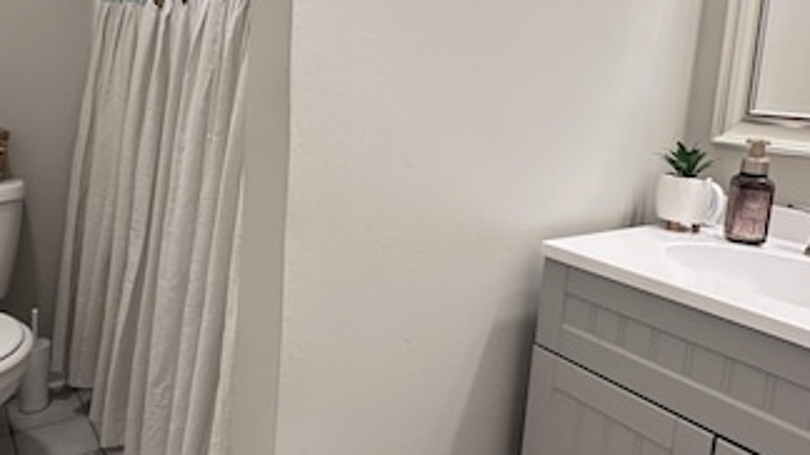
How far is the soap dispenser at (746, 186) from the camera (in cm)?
120.1
